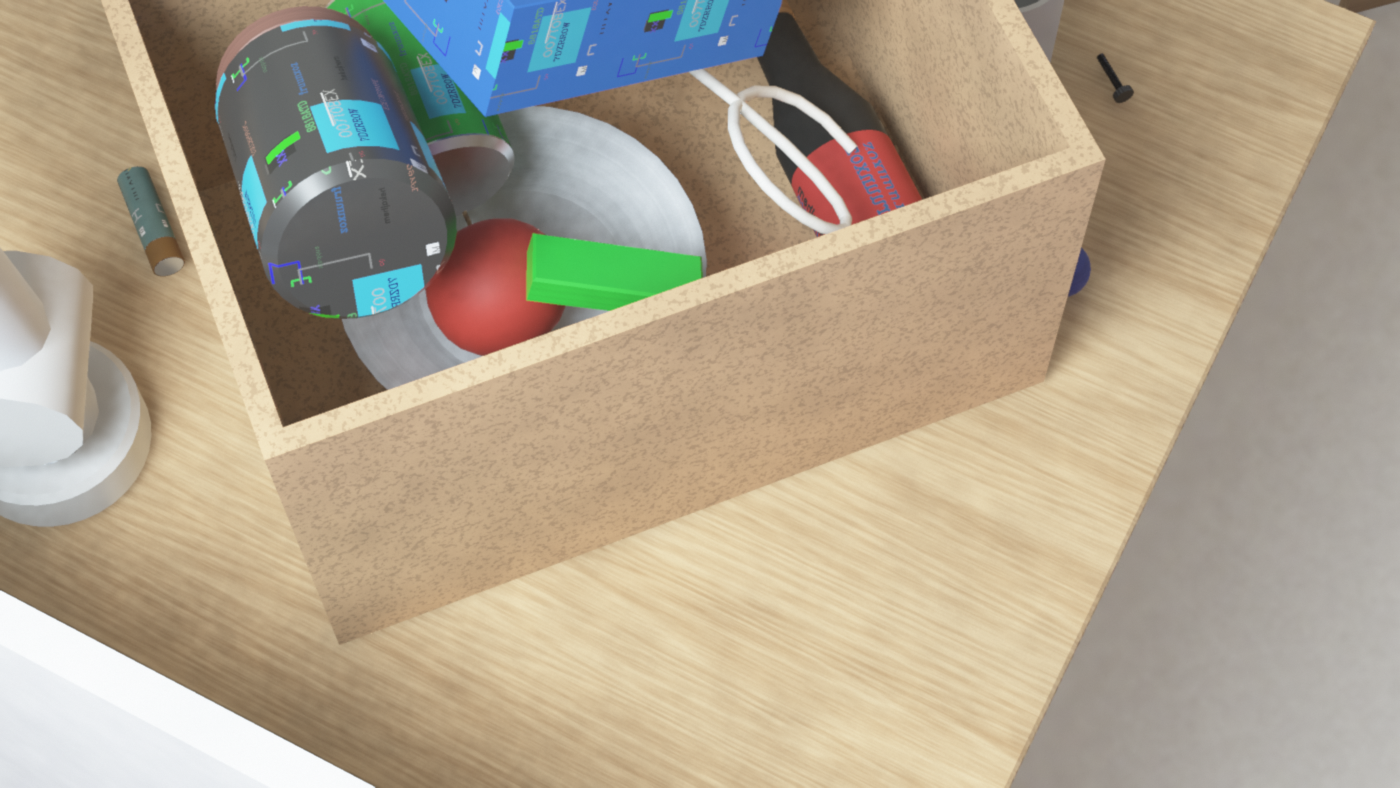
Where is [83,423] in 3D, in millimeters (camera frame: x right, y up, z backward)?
(-306, -15, -1141)

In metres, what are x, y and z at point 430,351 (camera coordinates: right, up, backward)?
(-0.138, 0.022, -1.176)

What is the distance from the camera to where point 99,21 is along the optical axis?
1.36 meters

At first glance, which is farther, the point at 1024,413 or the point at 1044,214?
the point at 1024,413

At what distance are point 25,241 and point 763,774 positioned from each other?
0.51 m

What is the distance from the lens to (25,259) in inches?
44.57

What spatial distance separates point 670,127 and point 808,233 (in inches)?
4.13

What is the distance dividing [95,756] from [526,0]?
16.40 inches

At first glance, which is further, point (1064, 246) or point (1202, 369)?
point (1202, 369)

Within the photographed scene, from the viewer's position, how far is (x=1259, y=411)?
209.3 centimetres

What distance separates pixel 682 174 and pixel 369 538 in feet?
1.06

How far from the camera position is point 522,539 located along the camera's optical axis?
115.4 cm

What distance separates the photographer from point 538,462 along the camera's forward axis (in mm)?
1086

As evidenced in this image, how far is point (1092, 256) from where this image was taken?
4.205 ft

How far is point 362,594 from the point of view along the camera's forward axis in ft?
3.72

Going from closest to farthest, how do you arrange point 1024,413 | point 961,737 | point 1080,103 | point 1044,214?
point 1044,214 < point 961,737 < point 1024,413 < point 1080,103

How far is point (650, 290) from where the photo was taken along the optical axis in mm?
1111
